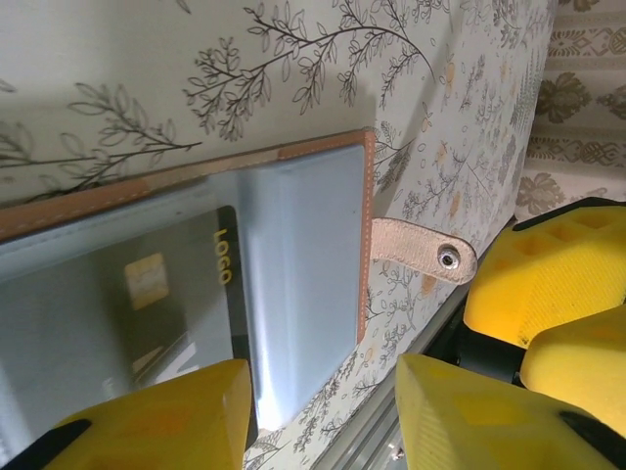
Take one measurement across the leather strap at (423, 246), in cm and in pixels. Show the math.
Actual span ≈ 2.1 cm
Edge pixels: (416, 272), (428, 229)
Apparent span = √((428 − 416)² + (272 − 229)²) = 45 px
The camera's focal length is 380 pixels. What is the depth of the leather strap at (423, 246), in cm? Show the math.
Distance = focal length × actual span ÷ apparent span = 380 × 2.1 ÷ 45 = 17.7 cm
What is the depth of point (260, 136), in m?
0.11
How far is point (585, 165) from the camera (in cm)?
54.3
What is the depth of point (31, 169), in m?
0.07
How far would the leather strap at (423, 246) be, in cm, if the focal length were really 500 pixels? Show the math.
Distance = focal length × actual span ÷ apparent span = 500 × 2.1 ÷ 45 = 23.3 cm
